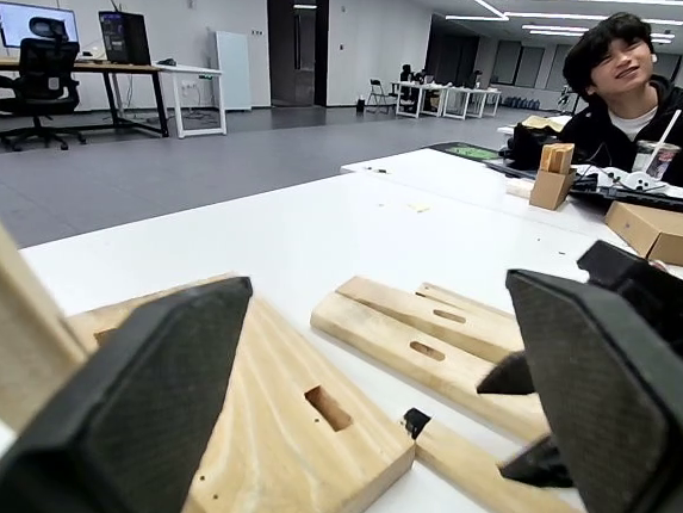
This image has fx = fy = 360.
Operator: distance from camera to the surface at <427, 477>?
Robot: 8.2 inches.
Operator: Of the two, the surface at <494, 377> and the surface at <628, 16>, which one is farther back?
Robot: The surface at <628, 16>.
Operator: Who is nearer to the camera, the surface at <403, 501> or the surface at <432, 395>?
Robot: The surface at <403, 501>.
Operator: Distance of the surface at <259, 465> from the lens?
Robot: 7.2 inches.
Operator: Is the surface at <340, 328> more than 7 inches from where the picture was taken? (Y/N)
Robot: Y.
